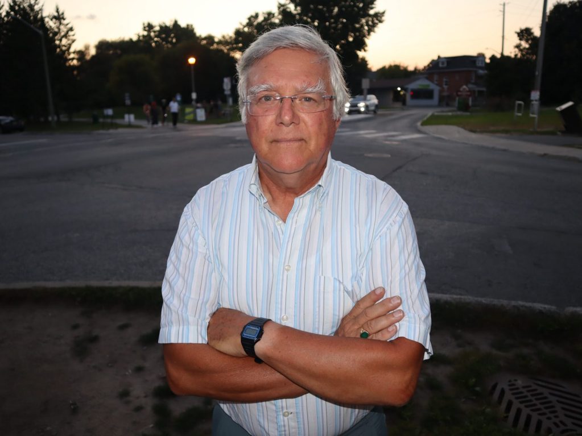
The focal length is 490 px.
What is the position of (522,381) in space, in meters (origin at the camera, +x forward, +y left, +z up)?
(3.50, -1.65, -1.16)

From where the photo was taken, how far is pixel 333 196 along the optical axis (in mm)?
2041

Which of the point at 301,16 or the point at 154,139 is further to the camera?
the point at 301,16

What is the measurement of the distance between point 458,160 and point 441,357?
11.0 meters

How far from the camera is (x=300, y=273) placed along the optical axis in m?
1.92

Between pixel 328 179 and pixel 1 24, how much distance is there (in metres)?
43.7

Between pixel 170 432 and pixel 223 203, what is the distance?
1748 millimetres

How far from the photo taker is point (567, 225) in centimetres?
739

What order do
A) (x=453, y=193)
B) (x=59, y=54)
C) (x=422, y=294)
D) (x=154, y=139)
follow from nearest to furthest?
(x=422, y=294), (x=453, y=193), (x=154, y=139), (x=59, y=54)

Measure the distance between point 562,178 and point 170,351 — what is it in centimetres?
1140

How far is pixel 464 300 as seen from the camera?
448 centimetres

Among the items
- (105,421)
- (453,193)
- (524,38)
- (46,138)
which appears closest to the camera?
(105,421)

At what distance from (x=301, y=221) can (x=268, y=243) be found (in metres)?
0.16

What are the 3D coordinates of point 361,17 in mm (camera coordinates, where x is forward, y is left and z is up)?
(67619, -9685, 27578)

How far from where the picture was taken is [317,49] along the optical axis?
194 cm

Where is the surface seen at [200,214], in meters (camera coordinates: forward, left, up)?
(2.06, 0.38, 0.01)

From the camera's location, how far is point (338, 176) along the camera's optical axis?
82.7 inches

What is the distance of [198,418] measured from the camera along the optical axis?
10.4ft

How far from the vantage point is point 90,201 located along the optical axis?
30.3 ft

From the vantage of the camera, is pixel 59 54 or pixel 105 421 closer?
pixel 105 421

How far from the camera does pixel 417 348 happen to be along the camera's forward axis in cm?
179

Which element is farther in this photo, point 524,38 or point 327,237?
point 524,38

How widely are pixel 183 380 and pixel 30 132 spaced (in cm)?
3425
